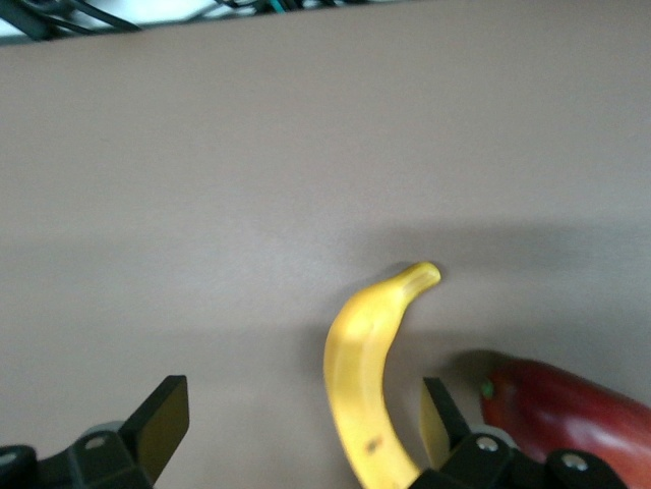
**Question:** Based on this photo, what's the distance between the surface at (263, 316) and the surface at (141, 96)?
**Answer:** The distance is about 18.7 centimetres.

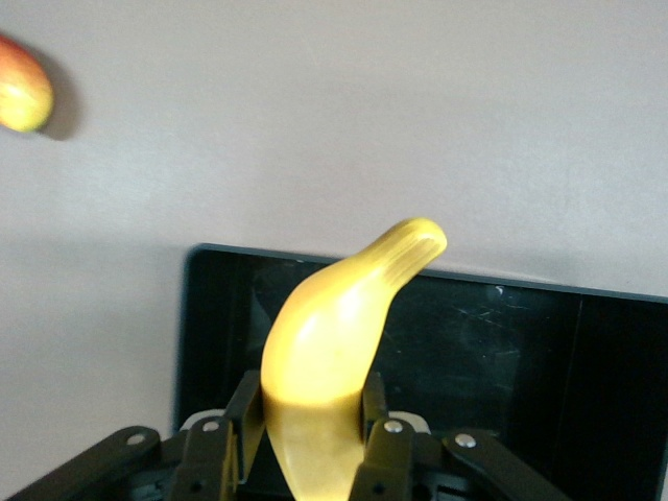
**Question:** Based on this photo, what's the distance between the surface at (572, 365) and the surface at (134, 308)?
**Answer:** The distance is about 39.0 centimetres.

